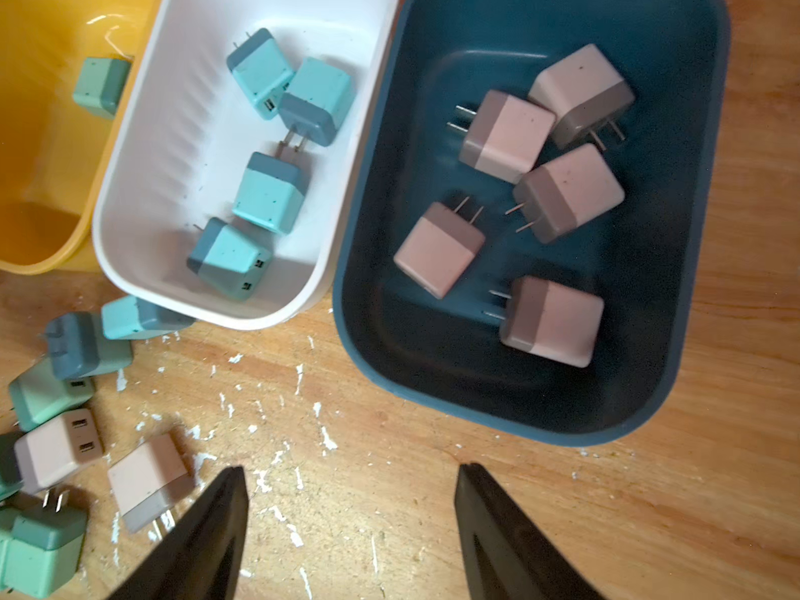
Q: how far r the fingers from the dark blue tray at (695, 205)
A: about 0.193 m
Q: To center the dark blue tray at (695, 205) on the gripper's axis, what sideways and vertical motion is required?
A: right by 0.159 m and up by 0.050 m
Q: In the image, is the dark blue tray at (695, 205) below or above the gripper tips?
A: above
